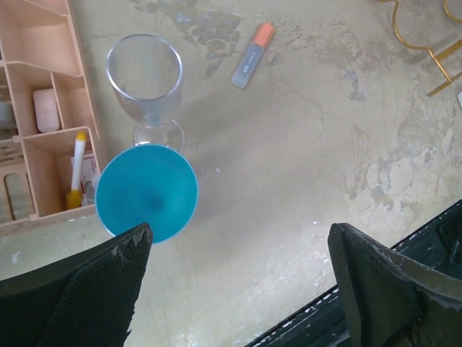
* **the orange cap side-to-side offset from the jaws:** right 1.3 centimetres
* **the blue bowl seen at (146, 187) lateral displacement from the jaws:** left 11.9 centimetres
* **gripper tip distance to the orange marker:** 37.2 centimetres
